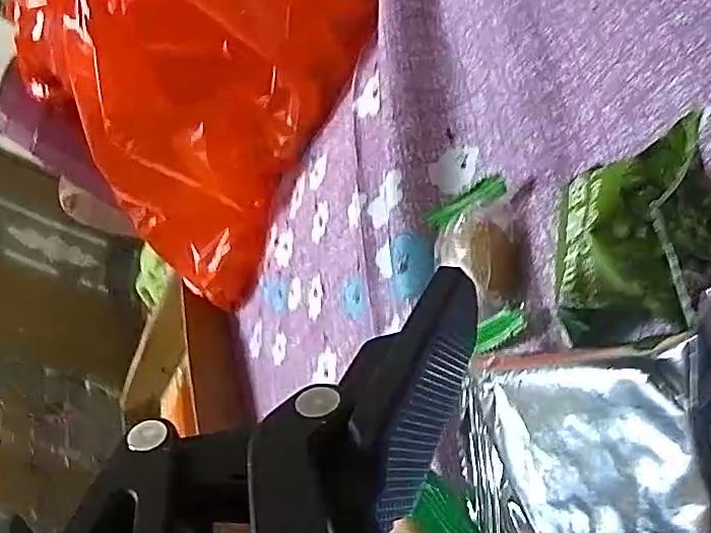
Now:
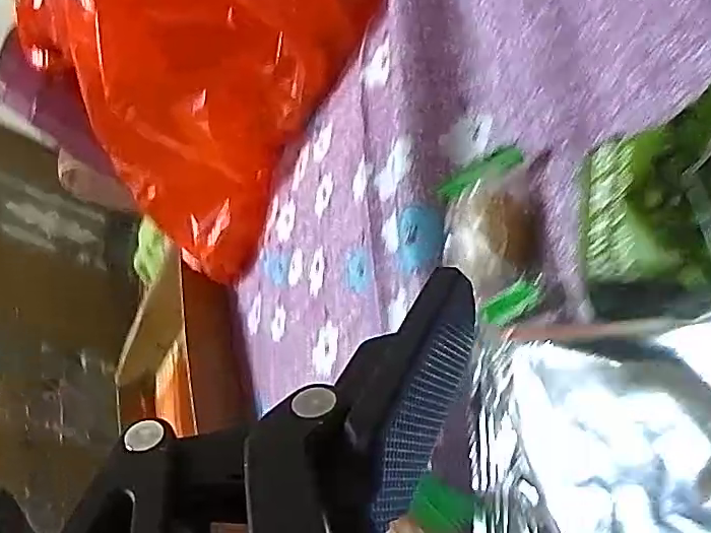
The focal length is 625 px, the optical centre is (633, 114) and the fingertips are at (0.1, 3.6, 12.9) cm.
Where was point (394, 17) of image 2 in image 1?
[383, 50]
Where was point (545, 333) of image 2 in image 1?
[523, 362]
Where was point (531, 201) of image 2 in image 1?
[516, 230]
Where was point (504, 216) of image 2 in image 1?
[489, 245]
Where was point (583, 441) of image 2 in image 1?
[561, 463]
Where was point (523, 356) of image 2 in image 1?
[503, 385]
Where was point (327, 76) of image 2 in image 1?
[321, 107]
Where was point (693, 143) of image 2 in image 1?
[663, 175]
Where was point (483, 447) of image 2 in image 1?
[474, 469]
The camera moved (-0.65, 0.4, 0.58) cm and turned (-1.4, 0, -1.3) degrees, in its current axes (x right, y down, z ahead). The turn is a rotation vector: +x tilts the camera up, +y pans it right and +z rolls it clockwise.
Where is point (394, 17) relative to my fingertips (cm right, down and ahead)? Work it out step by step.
Match in image 1: (383, 50)
Lens distortion: too large to triangulate
Estimated depth: about 25.2 cm
Right of the camera: about -10.2 cm
Down from the camera: about -4.2 cm
Offset = (right, down, depth) - fingertips = (-10.2, -4.2, 25.2) - (0.1, 3.6, 12.9) = (-10.3, -7.8, 12.3) cm
Would closing now pinch that exact spot? no
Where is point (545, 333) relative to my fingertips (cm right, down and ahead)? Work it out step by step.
Match in image 1: (523, 362)
Lens distortion: too large to triangulate
Estimated depth: about 12.4 cm
Right of the camera: about -1.8 cm
Down from the camera: about 4.6 cm
Offset = (right, down, depth) - fingertips = (-1.8, 4.6, 12.4) - (0.1, 3.6, 12.9) = (-1.9, 1.0, -0.5) cm
Would closing now pinch that exact spot? yes
